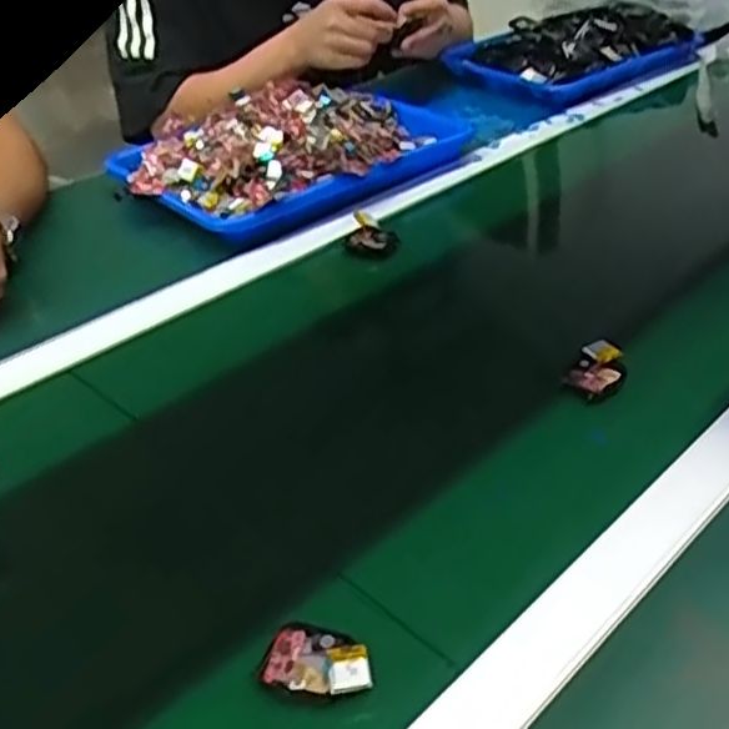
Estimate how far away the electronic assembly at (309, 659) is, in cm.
41.7
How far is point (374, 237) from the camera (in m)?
0.781
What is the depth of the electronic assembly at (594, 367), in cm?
60.7
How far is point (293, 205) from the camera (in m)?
0.872
